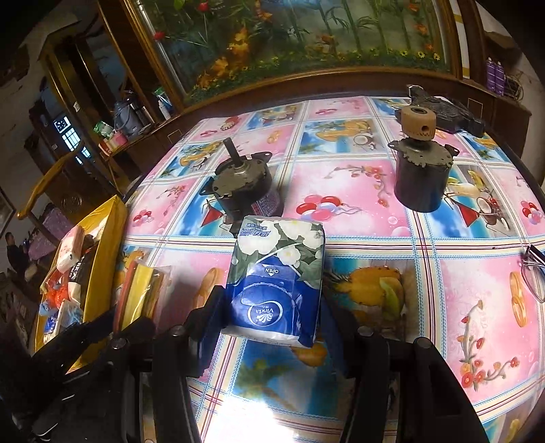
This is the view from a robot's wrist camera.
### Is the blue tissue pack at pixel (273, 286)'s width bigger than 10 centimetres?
nope

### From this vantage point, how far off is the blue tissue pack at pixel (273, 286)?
approximately 4.3 inches

